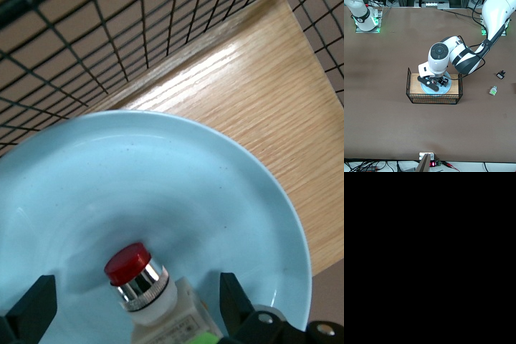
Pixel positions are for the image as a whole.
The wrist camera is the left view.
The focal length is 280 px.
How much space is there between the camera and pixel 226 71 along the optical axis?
0.153 meters

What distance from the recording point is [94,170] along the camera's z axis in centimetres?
14.6

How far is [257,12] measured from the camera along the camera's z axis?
15.1 centimetres

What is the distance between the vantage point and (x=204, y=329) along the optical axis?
13.2cm

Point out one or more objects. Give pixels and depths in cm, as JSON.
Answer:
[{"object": "red button", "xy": [140, 283], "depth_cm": 13.0}, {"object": "plate", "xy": [69, 186], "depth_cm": 14.6}]

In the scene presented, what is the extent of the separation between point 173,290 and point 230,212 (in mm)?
52

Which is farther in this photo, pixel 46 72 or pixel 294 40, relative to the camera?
pixel 294 40

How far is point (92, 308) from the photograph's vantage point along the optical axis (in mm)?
156

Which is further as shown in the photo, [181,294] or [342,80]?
[342,80]

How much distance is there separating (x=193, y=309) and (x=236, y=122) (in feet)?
0.325

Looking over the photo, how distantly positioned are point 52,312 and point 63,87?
114 mm

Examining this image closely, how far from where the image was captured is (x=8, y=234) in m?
0.144

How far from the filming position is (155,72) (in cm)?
14.8

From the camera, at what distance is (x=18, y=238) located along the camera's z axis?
0.146 m

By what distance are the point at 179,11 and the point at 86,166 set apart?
3.34 inches

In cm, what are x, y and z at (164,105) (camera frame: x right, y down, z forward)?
(-0.4, -3.6, 15.1)

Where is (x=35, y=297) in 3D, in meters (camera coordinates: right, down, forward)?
(-0.062, 0.057, 0.121)

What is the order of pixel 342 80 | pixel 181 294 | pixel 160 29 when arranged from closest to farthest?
pixel 160 29 < pixel 181 294 < pixel 342 80
